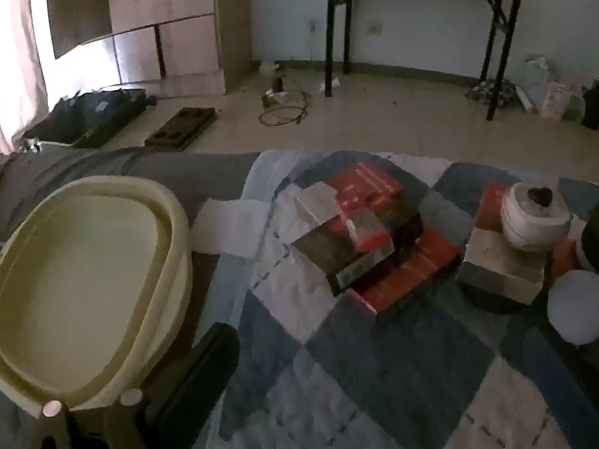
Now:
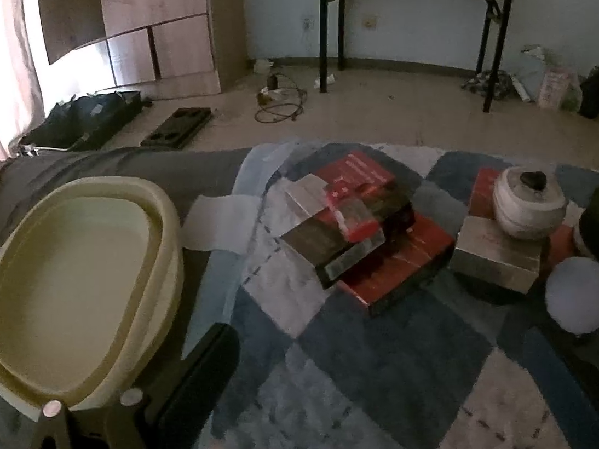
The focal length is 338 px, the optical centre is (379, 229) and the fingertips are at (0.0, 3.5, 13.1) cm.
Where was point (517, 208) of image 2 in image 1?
[524, 223]
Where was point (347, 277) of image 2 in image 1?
[357, 286]
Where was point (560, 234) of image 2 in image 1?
[563, 247]
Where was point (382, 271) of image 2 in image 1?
[390, 281]
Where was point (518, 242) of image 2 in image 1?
[523, 255]
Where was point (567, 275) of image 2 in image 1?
[568, 288]
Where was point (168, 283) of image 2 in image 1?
[177, 287]
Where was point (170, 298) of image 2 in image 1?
[178, 302]
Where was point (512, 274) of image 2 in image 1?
[516, 286]
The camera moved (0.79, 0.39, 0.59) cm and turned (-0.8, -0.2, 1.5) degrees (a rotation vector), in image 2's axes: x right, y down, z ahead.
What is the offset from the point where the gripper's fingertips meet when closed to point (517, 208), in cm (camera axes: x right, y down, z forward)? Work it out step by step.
In image 1: (524, 223)
Lens distortion: small
Without the rotation = (524, 223) rotated by (0.8, 0.2, -1.5) degrees = (525, 214)
Shift in x = 525 - 517 = 8 px, too small to triangulate
Estimated depth ≈ 19.4 cm
Right of the camera ≈ 8.5 cm
Down from the camera ≈ -1.3 cm
Offset = (right, down, depth) - fingertips = (8.5, -1.3, 19.4) - (0.0, 3.5, 13.1) = (8.5, -4.8, 6.3) cm
Is that point where the fingertips would close? no
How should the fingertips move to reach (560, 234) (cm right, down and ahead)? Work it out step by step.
In image 1: (563, 247)
Lens distortion: too large to triangulate
Estimated depth ≈ 28.7 cm
Right of the camera ≈ 17.2 cm
Down from the camera ≈ 0.4 cm
Offset = (right, down, depth) - fingertips = (17.2, 0.4, 28.7) - (0.0, 3.5, 13.1) = (17.2, -3.1, 15.6) cm
Is that point where the fingertips would close? no
